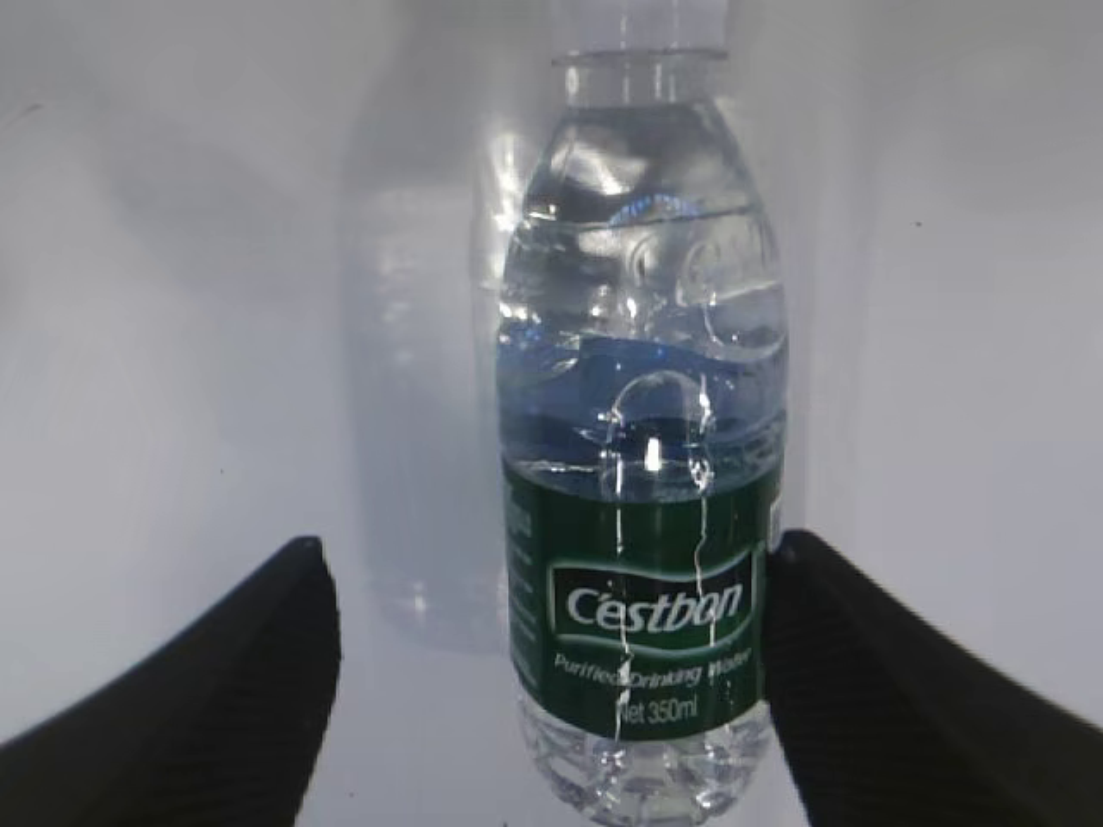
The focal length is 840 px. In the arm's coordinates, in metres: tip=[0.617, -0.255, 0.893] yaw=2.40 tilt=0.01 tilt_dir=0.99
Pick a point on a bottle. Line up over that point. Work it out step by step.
Bottle: pixel (638, 516)
Where the gripper would land: (543, 427)
Gap right in the image ≈ 0.018 m
Gap up in the image ≈ -0.016 m
Image right, in the arm's axes = (cos(yaw), sin(yaw)) = (cos(2.40), sin(2.40)) = (-0.737, 0.675)
Image up, in the arm's axes = (-sin(yaw), cos(yaw)) = (-0.675, -0.737)
Move = gap right × image right + gap up × image up = 0.018 × (-0.737, 0.675) + (-0.016) × (-0.675, -0.737) = (-0.002, 0.024) m
Target = tip + move = (0.617, -0.255) + (-0.002, 0.024) = (0.615, -0.231) m
Distance to move = √((-0.002)² + 0.024²) = 0.024 m
Lined up before the move (within 0.02 m)? 0.024 ≥ 0.02, so no
